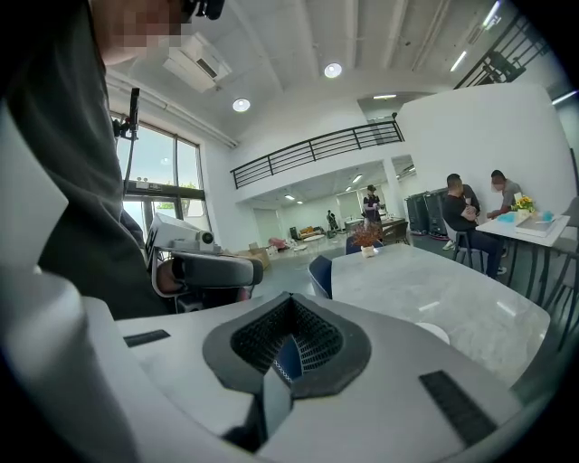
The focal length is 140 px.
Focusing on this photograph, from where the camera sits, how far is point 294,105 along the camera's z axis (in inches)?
149.00

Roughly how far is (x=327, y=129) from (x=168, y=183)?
4.953m

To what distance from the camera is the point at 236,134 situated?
4465mm

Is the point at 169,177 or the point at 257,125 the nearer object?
the point at 169,177

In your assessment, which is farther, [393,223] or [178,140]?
[178,140]

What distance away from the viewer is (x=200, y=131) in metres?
3.456

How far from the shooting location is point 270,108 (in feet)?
13.053

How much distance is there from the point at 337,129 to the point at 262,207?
424.2cm

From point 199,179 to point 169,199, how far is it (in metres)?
1.179

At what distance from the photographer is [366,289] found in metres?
0.554

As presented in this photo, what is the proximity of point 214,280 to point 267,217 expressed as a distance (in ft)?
20.928

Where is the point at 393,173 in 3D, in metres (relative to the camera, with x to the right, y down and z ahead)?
(3.078, -1.674, 3.436)

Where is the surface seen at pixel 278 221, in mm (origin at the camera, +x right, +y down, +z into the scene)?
(-679, -367, 6915)

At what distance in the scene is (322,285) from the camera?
0.752 metres

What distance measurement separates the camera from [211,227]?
3855mm

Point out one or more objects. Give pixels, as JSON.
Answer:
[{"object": "plate", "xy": [436, 332]}]

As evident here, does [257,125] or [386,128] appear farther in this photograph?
[257,125]

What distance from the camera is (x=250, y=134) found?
14.300ft
